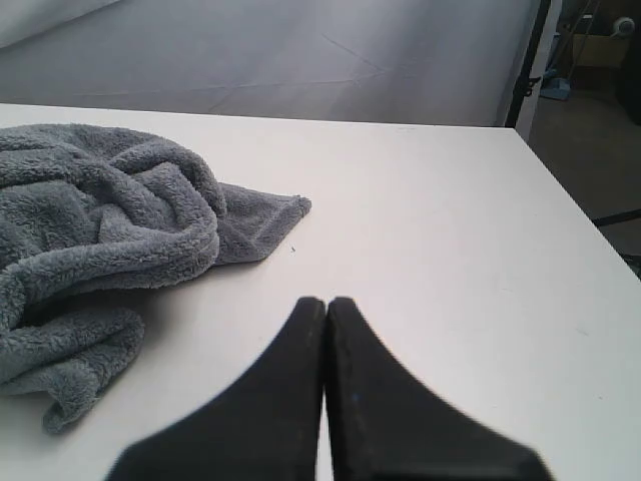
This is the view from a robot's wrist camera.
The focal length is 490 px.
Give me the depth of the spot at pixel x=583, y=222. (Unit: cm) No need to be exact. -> 50
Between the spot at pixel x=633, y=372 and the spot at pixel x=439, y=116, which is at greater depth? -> spot at pixel x=439, y=116
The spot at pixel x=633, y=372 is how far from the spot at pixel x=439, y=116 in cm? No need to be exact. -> 92
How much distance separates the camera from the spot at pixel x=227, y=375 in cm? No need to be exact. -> 32
